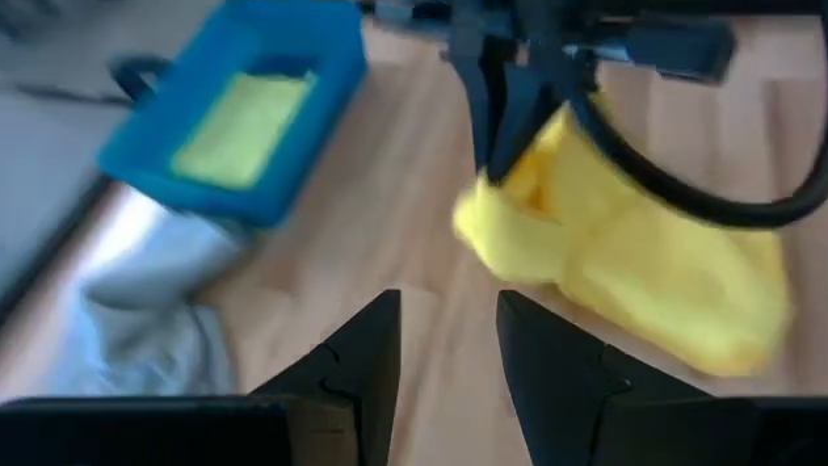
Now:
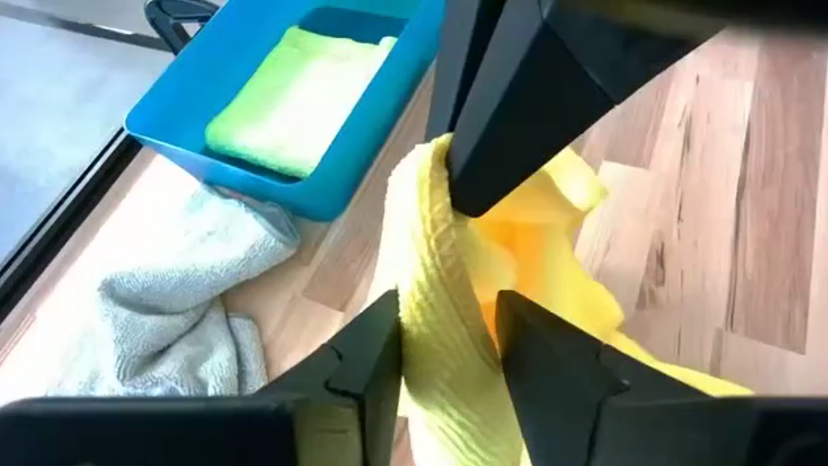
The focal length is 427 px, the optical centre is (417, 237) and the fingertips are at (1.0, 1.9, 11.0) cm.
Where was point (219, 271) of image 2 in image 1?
[186, 271]
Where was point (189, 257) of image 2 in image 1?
[159, 263]
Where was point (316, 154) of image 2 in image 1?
[260, 170]
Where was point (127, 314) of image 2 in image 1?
[110, 312]
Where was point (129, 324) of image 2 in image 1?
[111, 320]
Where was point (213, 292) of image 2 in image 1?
[180, 288]
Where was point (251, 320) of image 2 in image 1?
[212, 309]
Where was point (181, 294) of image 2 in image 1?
[155, 293]
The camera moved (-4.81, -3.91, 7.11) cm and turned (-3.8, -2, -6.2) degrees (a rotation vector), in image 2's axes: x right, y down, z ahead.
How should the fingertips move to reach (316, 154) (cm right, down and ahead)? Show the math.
In image 1: (260, 170)
Lens distortion: small
Corrected for the turn = (260, 170) rotated by (3.8, 2, 6.2) degrees = (284, 126)
Shift in x = 284 − 316 = -32 px
Pixels from centre = 284 − 417 = -133 px
Depth = (focal length × move right − pixels from centre × move ahead) ÷ shift = (427 × (-4.81) − (-133) × 7.11) ÷ (-32) = (-2053.87 − (-945.63)) ÷ (-32) = -1108.24 ÷ (-32) = 34.6 cm
Right of the camera = (x − centre x) × depth ÷ focal length = (316 − 417) × 34.6 ÷ 427 = -8.2 cm
Down from the camera = (y − centre y) × depth ÷ focal length = (154 − 237) × 34.6 ÷ 427 = -6.7 cm
Offset = (right, down, depth) − fingertips = (-8.2, -6.7, 34.6) − (1.0, 1.9, 11.0) = (-9.2, -8.6, 23.6) cm
Would the fingertips close on that exact spot? no
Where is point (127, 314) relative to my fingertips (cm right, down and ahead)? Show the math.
In image 1: (110, 312)
Lens distortion: small
Corrected for the turn = (110, 312) rotated by (3.8, 2, 6.2) degrees = (129, 250)
Shift in y = 250 − 314 = -64 px
Pixels from centre = 250 − 237 = 13 px
Depth = (focal length × move down − pixels from centre × move ahead) ÷ shift = (427 × (-3.91) − 13 × 7.11) ÷ (-64) = (-1669.57 − 92.43) ÷ (-64) = -1762 ÷ (-64) = 27.5 cm
Right of the camera ≈ -18.9 cm
Down from the camera ≈ 5.0 cm
Offset = (right, down, depth) − fingertips = (-18.9, 5.0, 27.5) − (1.0, 1.9, 11.0) = (-19.9, 3.1, 16.5) cm
Would the fingertips close on that exact spot? no
